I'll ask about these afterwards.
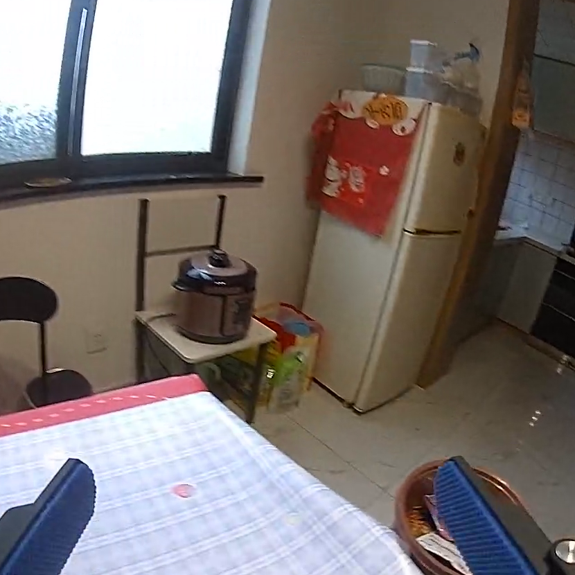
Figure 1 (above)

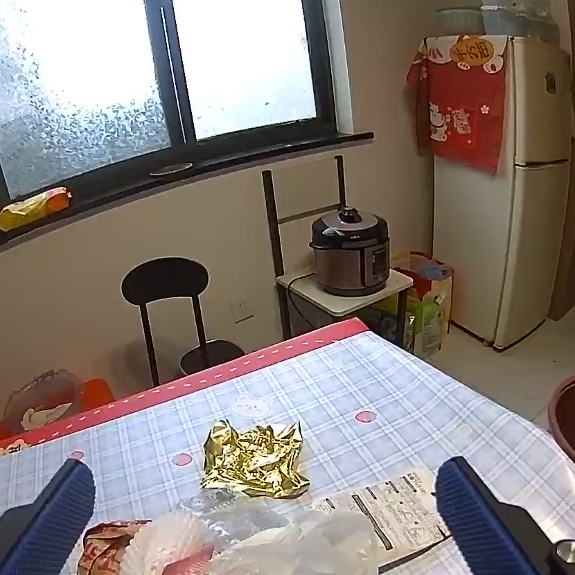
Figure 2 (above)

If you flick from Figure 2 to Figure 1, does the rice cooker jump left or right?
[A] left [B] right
A
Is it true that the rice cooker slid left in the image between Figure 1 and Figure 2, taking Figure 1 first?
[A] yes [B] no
B
